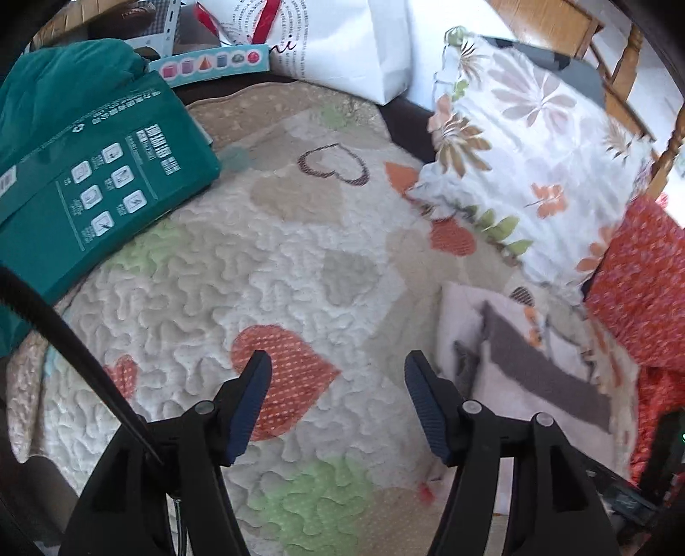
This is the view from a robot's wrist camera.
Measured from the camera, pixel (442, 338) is 243 mm away.
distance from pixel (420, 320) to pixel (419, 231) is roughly 134 mm
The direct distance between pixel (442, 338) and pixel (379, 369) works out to 76 mm.
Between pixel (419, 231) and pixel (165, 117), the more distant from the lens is pixel (419, 231).
